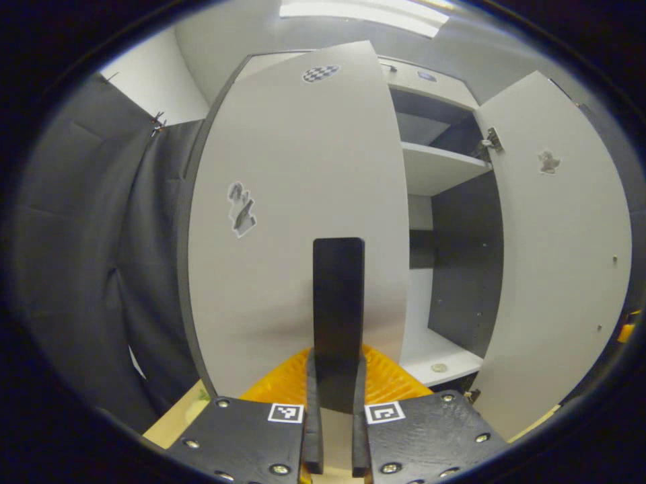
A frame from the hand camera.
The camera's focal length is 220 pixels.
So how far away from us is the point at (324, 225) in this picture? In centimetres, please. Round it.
roughly 19 cm
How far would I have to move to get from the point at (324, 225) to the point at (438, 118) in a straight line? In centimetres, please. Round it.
roughly 42 cm
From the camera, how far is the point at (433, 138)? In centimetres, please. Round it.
roughly 45 cm
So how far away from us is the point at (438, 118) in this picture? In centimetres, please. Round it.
roughly 36 cm
